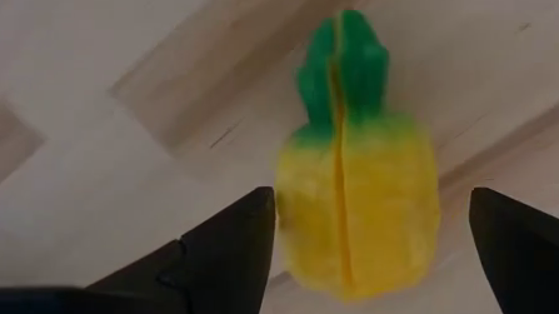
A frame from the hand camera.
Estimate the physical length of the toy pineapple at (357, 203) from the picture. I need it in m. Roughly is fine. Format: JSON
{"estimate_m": 0.07}
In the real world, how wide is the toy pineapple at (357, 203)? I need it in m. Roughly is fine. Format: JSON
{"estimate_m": 0.04}
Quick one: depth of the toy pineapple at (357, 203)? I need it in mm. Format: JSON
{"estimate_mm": 96}
